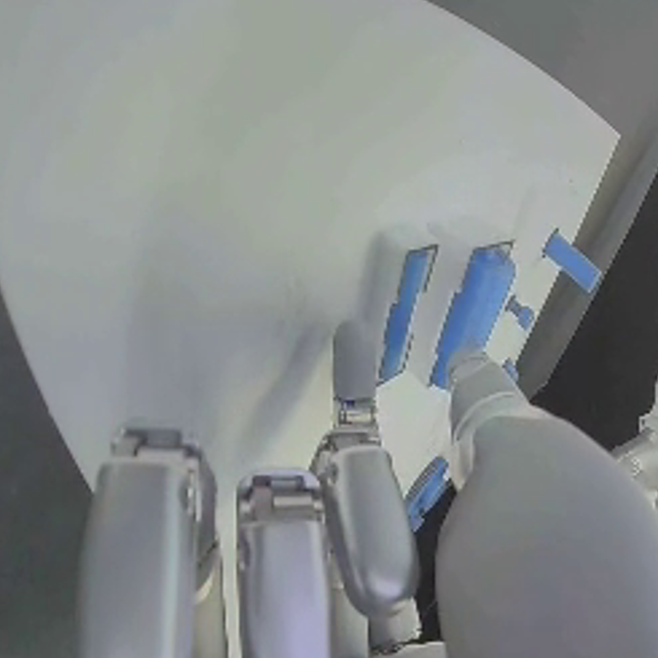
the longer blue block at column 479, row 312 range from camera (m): 0.156
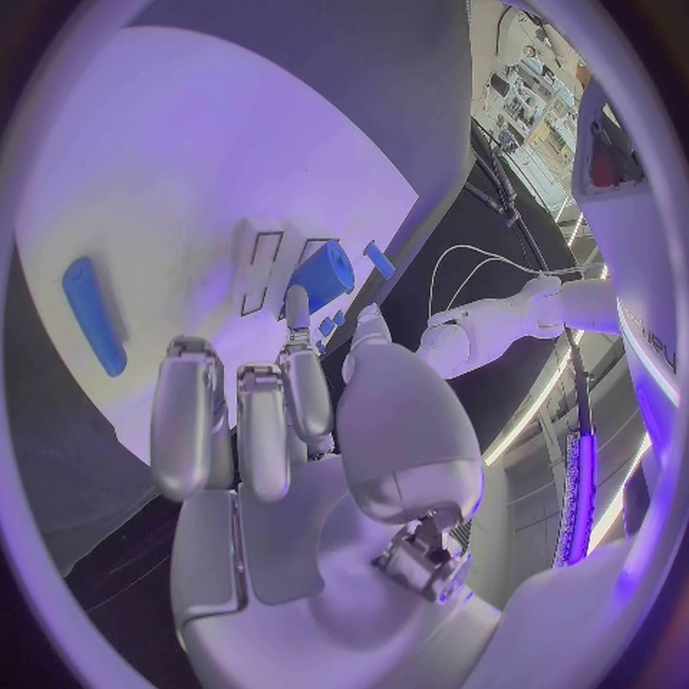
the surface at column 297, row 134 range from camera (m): 0.078
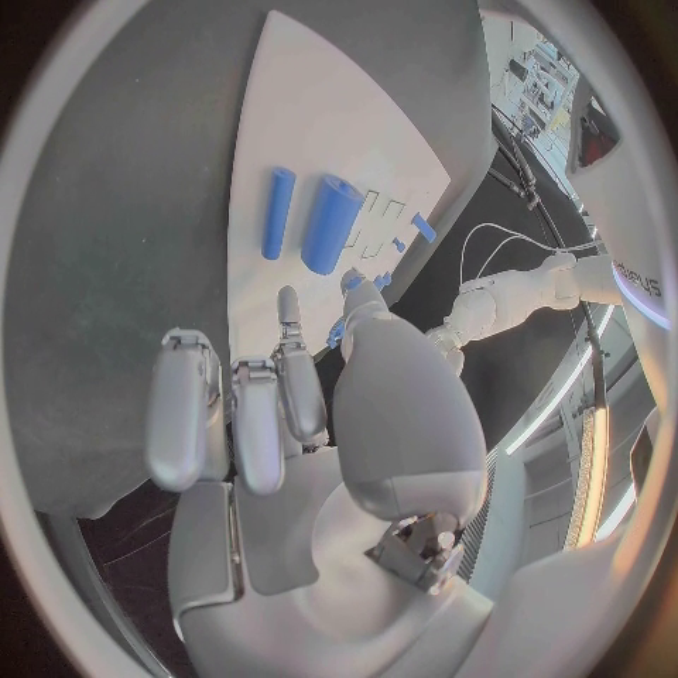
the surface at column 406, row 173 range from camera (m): 0.183
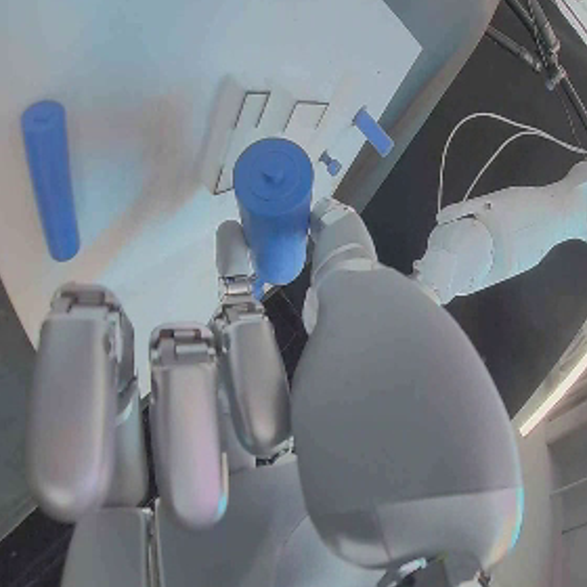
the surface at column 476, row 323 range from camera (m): 0.905
